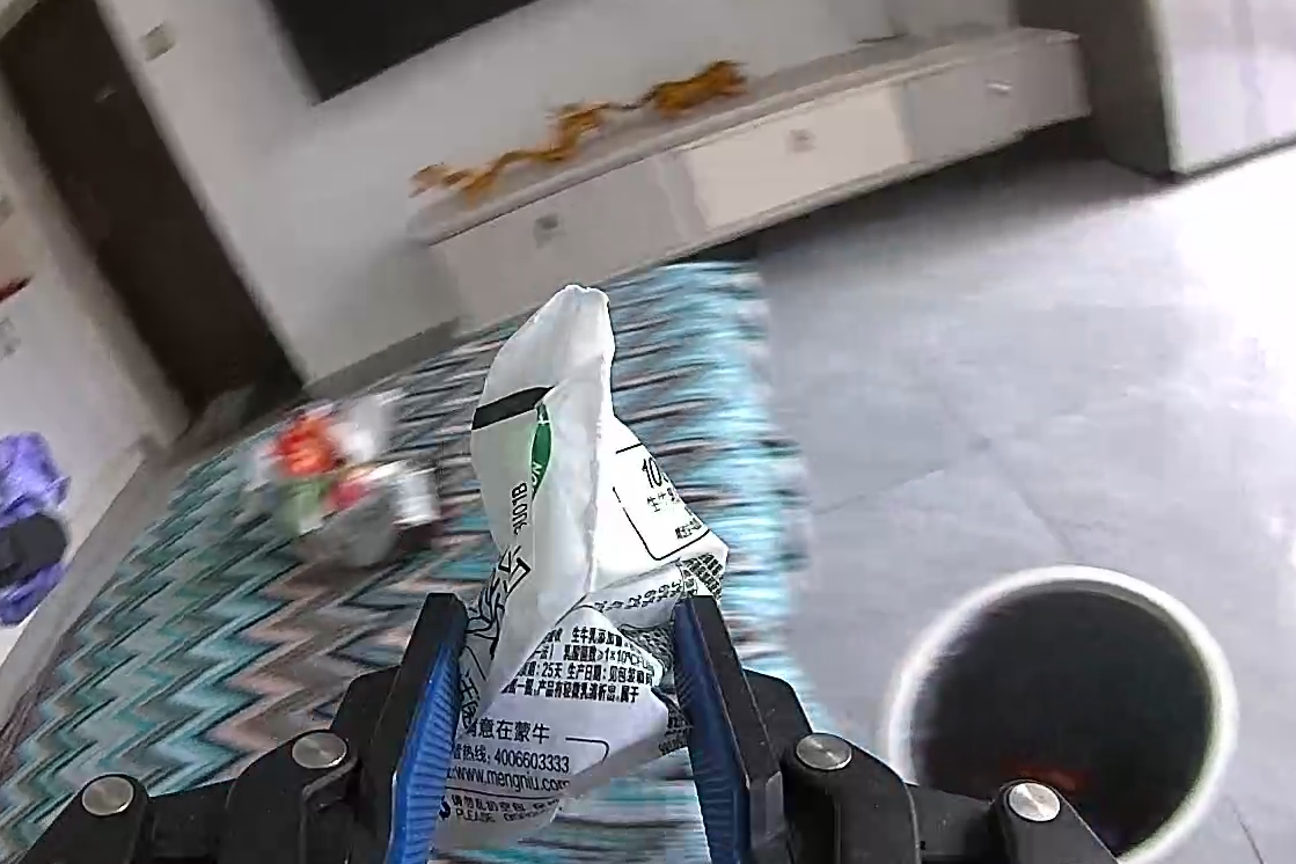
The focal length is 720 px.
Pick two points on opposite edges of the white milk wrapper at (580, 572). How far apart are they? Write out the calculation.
Real size ≈ 3.8 cm
Edges: (497, 565), (720, 584)
Apparent size = √((720 - 497)² + (584 - 565)²) = 224 px
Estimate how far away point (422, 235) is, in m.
1.617
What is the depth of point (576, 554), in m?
0.114
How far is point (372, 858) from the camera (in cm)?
6.5
